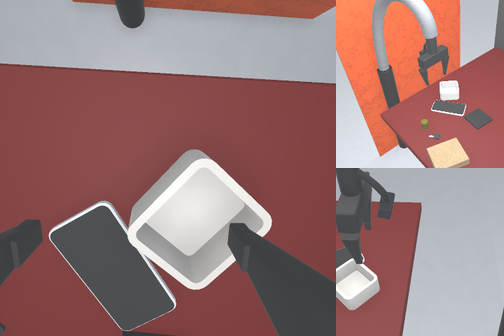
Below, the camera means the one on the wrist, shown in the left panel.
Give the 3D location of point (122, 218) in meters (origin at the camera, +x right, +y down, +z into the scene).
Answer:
(-0.045, 0.049, 0.214)

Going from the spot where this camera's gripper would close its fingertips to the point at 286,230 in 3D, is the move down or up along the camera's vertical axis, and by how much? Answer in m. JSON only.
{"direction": "down", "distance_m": 0.030}

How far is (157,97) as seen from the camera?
0.617ft

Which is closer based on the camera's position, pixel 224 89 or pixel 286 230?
pixel 224 89

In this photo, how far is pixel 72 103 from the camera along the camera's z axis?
18.4cm

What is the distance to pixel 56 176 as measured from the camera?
0.199 meters

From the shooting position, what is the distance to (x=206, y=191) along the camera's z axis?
210 mm

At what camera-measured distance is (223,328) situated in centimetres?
25.8

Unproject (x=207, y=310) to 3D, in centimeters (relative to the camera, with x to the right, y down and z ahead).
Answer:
(4.4, 15.9, 25.0)

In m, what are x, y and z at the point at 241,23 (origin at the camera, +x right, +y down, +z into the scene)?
(0.266, -0.520, 0.810)

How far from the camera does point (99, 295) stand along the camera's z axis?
22.5 cm

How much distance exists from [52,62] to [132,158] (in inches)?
31.60

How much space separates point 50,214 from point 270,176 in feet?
0.701

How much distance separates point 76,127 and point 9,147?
63 mm

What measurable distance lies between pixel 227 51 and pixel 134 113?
30.93 inches

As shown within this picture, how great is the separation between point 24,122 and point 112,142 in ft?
0.252

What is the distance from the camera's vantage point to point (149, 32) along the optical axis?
791 mm

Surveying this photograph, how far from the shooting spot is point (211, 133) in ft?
0.655

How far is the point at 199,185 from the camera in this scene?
8.19 inches

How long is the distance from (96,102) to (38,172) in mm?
84

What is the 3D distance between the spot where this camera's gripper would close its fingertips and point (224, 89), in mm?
143
